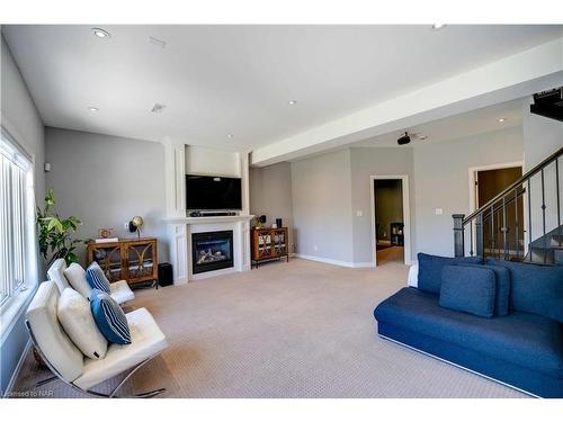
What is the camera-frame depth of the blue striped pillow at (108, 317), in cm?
182.9
